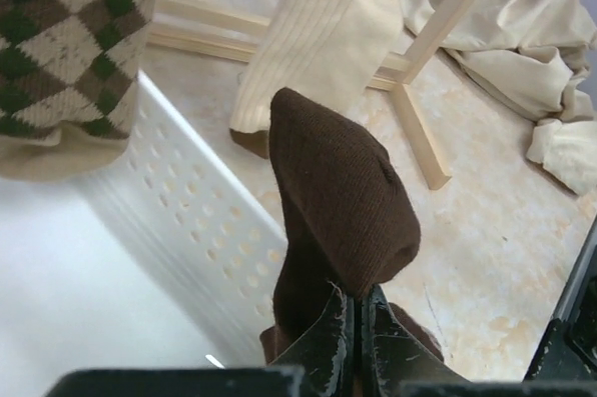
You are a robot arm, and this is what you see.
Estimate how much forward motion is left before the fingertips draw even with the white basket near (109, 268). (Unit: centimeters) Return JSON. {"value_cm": 6.5}
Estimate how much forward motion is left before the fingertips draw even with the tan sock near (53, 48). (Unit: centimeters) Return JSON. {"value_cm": 8.7}
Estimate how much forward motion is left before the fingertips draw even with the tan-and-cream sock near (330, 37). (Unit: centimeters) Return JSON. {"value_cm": 18.2}
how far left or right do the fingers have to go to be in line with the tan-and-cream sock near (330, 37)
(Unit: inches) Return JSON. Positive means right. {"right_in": -0.7}
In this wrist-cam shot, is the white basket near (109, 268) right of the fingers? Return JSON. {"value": false}
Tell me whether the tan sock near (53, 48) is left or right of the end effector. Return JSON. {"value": "left"}
